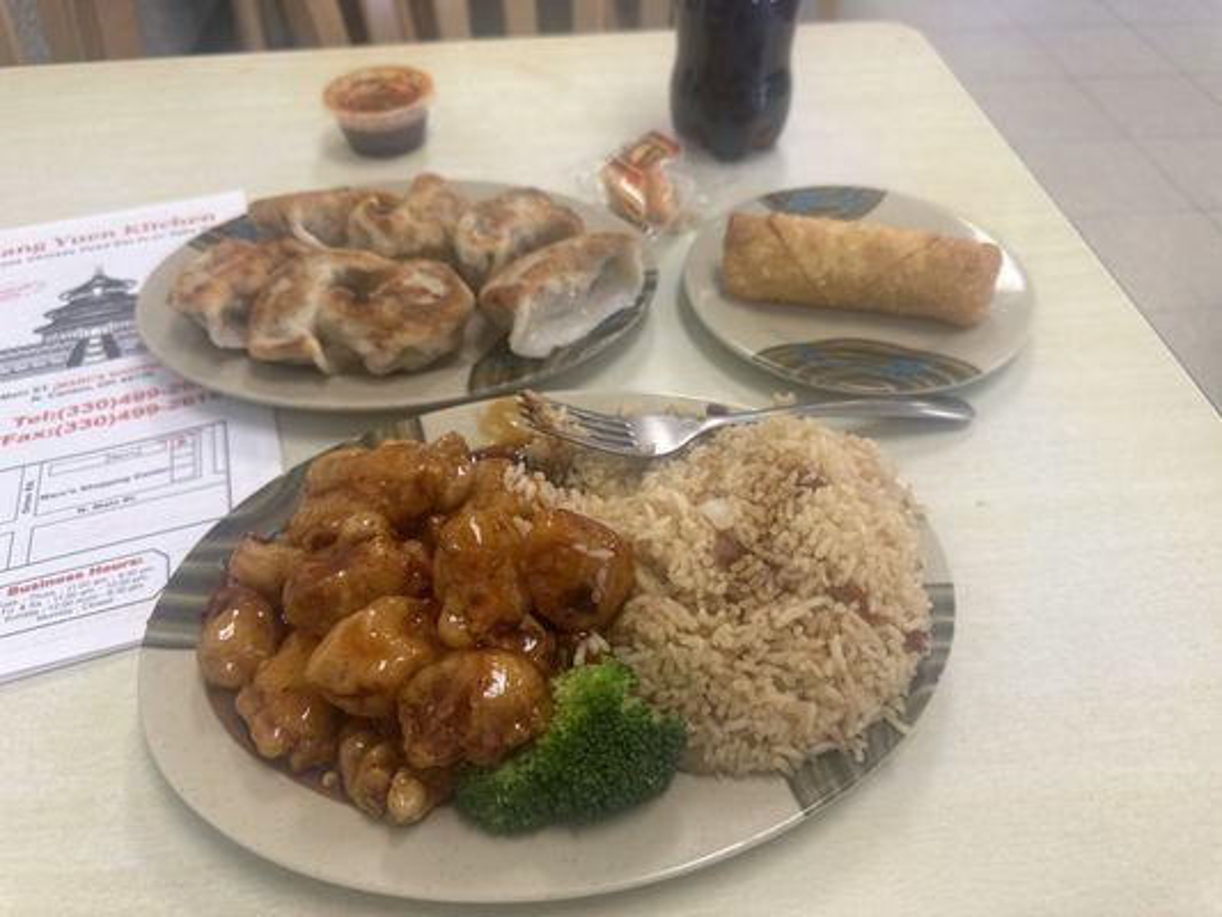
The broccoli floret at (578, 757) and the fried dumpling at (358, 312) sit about 24.8 centimetres from each other.
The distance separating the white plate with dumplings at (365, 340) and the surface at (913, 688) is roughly 27.8 centimetres.
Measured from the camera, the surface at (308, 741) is 47.4 centimetres away.
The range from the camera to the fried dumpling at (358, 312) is 61.9 centimetres.
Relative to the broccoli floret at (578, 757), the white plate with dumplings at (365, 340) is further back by 15.4 centimetres.
